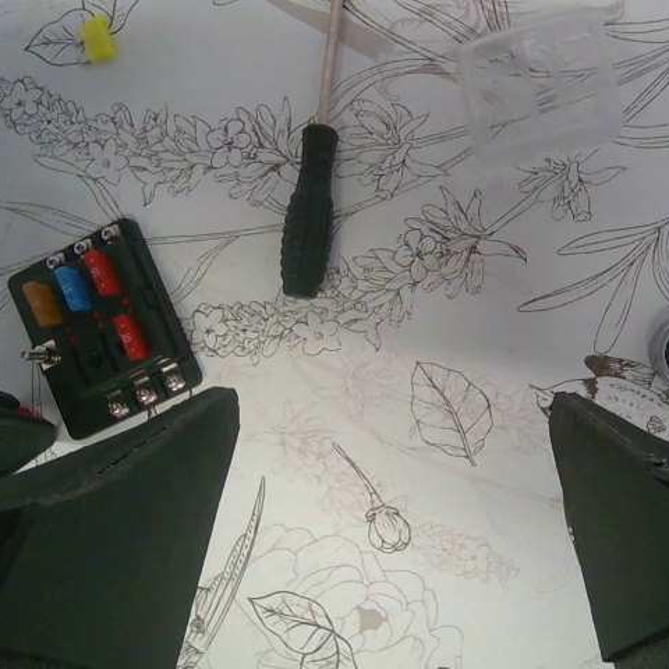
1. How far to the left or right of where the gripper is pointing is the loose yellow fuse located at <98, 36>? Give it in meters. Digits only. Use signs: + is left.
0.137
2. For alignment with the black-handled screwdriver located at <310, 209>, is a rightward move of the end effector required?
No
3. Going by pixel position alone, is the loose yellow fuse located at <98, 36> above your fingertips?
Yes
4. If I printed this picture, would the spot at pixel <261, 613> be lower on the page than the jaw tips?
Yes
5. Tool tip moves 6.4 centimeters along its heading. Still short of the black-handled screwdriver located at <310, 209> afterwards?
Yes
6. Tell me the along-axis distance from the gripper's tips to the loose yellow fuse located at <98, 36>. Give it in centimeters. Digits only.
19.0
